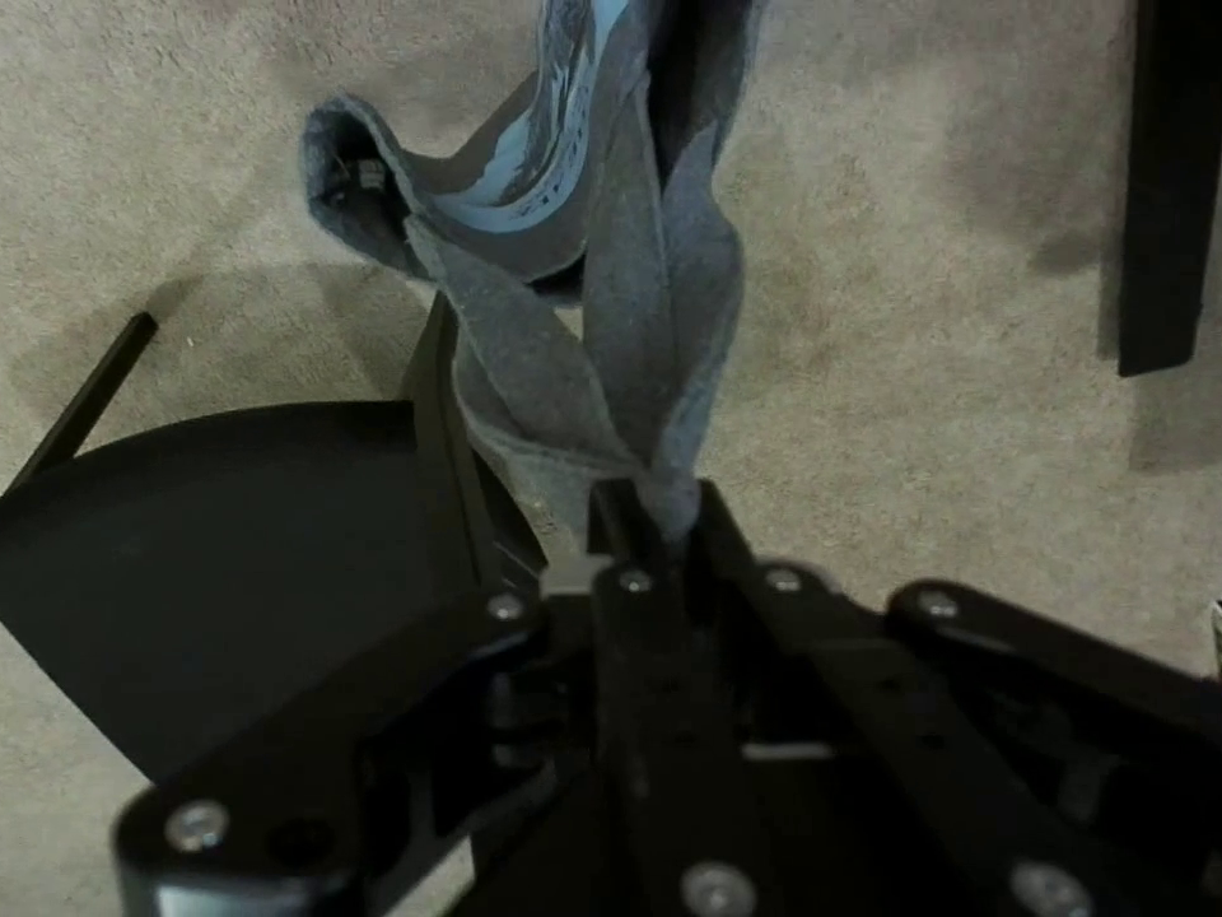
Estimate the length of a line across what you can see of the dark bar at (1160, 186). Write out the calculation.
Real size: about 9.2 cm
Edge pixels: (1128, 184), (1217, 190)
Size in the image = sqrt((1217 - 1128)^2 + (190 - 184)^2) = 89 px
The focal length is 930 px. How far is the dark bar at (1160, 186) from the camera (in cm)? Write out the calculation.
Depth = focal length * real size / size in the image = 930 * 9.2 / 89 = 96.1 cm
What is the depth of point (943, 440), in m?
1.218
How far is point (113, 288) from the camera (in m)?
1.115
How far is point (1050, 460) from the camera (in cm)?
123.4
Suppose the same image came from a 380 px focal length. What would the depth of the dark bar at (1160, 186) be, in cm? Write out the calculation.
Depth = focal length * real size / size in the image = 380 * 9.2 / 89 = 39.3 cm
